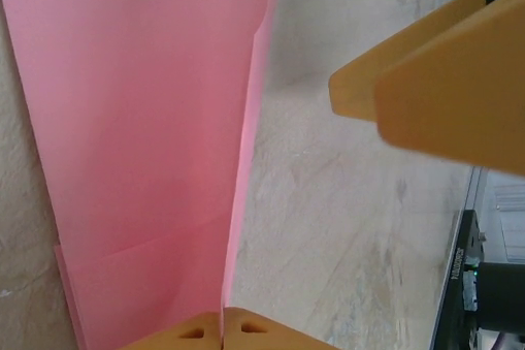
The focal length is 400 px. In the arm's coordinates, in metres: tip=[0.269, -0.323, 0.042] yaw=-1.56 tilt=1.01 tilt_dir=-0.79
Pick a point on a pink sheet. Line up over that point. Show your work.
Pink sheet: pixel (139, 32)
Going straight down, the gripper lands at: (147, 315)
Gap right in the image: about -0.008 m
Gap up in the image: about 0.079 m
Image right, in the arm's axes = (cos(yaw), sin(yaw)) = (cos(-1.56), sin(-1.56)) = (0.011, -1.000)
Image up, in the arm's axes = (-sin(yaw), cos(yaw)) = (1.000, 0.011)
Move = gap right * image right + gap up * image up = -0.008 * (0.011, -1.000) + 0.079 * (1.000, 0.011) = (0.079, 0.009) m
Target = tip + move = (0.269, -0.323) + (0.079, 0.009) = (0.348, -0.314) m
Length of the move = sqrt(0.079^2 + 0.009^2) = 0.080 m
Lined up before the move (within 0.02 m)? 0.080 >= 0.02, so no
